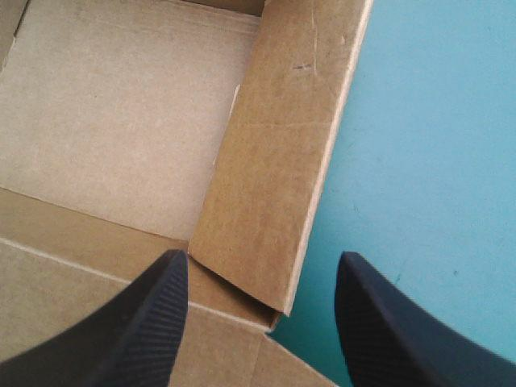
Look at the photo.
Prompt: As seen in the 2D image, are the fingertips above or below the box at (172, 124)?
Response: Below.

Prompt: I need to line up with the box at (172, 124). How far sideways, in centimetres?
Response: 7 centimetres left.

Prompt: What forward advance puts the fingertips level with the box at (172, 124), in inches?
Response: Approximately 8 inches.

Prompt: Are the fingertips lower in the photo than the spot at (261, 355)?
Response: No.

